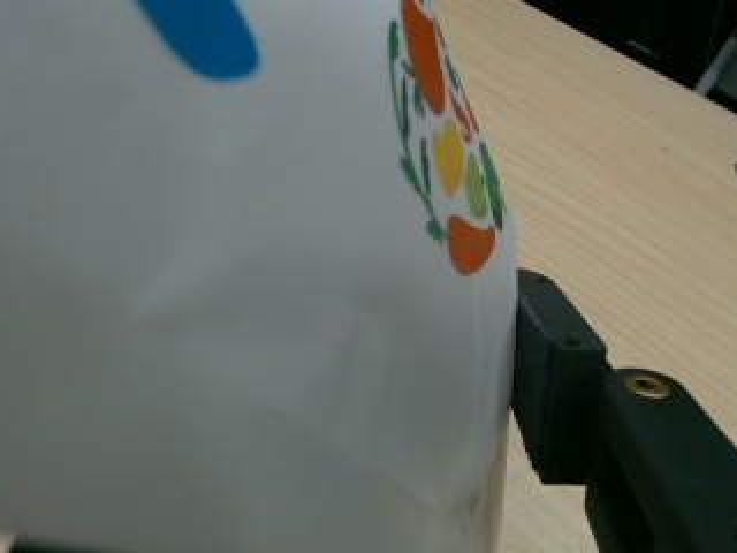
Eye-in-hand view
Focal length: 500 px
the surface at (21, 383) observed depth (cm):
3.8
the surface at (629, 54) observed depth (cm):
182.9
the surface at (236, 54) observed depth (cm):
4.8
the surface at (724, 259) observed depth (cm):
26.7
